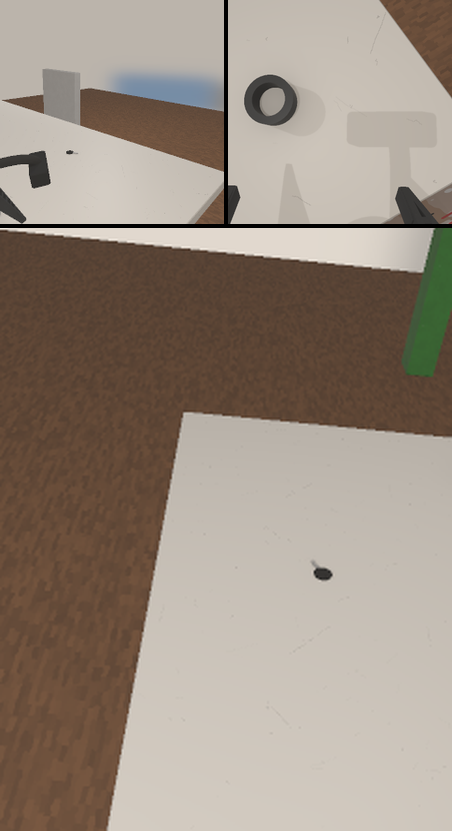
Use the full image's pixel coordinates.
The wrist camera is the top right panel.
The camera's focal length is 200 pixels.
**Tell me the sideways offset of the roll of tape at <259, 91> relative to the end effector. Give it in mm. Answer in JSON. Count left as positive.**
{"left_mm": 58}

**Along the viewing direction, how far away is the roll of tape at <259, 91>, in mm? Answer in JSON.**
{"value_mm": 200}

